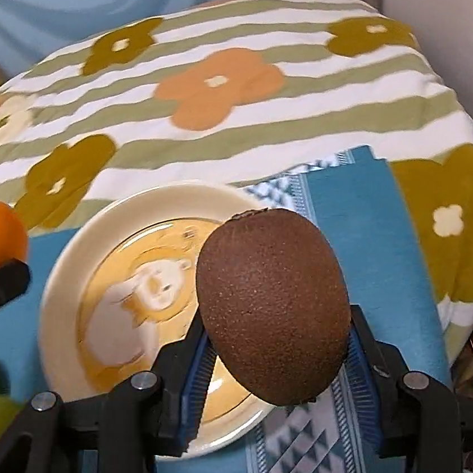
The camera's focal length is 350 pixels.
Operator: Could you tell me the width of the kiwi? (Unit: centimetres) Return JSON.
Robot: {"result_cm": 4.4}
Operator: Tell me which of the kiwi and the striped flowered blanket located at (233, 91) is more distant from the lens. Return JSON.
Robot: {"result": "striped flowered blanket"}
